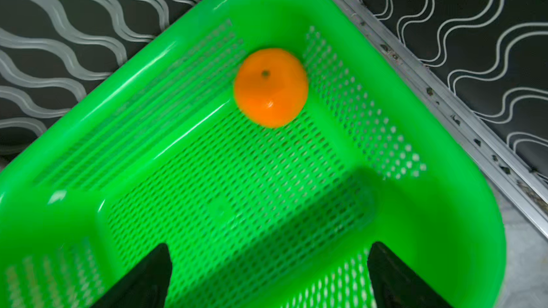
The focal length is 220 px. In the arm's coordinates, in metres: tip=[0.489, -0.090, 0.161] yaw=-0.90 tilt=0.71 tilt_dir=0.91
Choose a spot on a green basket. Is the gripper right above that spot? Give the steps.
Green basket: pixel (269, 207)
Going straight down, the gripper lands at: (299, 215)
Offset right in the picture ≈ -0.032 m
Offset up in the picture ≈ 0.006 m
Picture right, in the arm's axes = (cos(yaw), sin(yaw)) = (cos(-0.90), sin(-0.90)) = (0.622, -0.783)
Picture up, in the arm's axes = (-sin(yaw), cos(yaw)) = (0.783, 0.622)
Move = offset right × picture right + offset up × picture up = -0.032 × (0.622, -0.783) + 0.006 × (0.783, 0.622) = (-0.015, 0.029) m
Target = tip + move = (0.489, -0.090) + (-0.015, 0.029) = (0.474, -0.061) m
Length of the move = √((-0.015)² + 0.029²) = 0.033 m
Lined up (within 0.02 m)? 0.033 ≥ 0.02, so no
